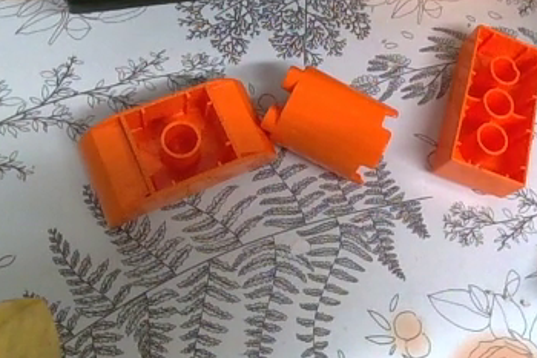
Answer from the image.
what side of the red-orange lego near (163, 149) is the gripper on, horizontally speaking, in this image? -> right
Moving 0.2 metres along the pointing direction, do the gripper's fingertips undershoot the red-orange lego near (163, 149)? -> No
